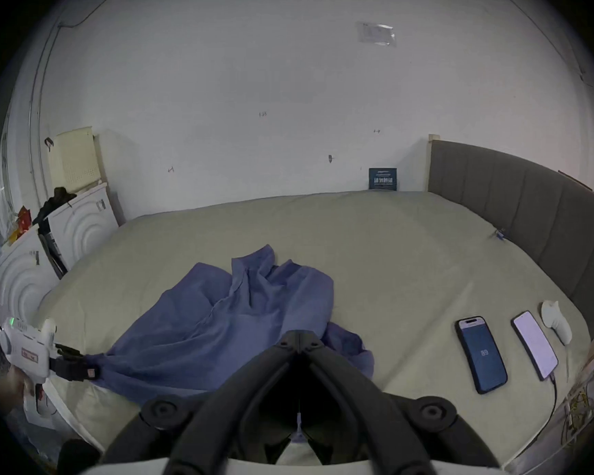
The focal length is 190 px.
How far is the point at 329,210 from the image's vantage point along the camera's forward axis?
784mm

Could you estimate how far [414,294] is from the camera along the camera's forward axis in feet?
1.108

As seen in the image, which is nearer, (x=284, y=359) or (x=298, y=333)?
(x=284, y=359)

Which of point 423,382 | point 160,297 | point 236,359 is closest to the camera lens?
point 423,382

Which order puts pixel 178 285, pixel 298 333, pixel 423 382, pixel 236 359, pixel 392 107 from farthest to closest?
pixel 392 107
pixel 178 285
pixel 236 359
pixel 423 382
pixel 298 333

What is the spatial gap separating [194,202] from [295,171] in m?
0.674

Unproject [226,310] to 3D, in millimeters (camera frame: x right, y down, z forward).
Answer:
(-136, 138, 342)

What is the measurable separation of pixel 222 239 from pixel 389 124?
3.441 ft

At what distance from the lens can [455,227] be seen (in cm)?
51.8

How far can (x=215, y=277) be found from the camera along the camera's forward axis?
0.439m

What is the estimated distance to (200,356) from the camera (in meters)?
0.259

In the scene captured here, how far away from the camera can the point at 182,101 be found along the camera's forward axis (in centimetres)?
84.4

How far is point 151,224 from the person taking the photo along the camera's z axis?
94.0cm

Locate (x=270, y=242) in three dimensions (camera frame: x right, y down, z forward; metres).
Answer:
(-0.080, 0.014, 0.594)

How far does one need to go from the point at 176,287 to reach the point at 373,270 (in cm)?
48.2

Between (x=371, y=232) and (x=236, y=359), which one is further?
(x=371, y=232)

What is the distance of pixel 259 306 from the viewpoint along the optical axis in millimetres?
351

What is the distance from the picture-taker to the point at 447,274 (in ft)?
1.184

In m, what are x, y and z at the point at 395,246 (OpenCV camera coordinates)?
(0.274, 0.022, 0.495)

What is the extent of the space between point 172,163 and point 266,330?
3.985 feet

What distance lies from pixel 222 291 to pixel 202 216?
63.3 centimetres

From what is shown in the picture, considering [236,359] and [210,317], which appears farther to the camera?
[210,317]

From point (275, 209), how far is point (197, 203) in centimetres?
63.3
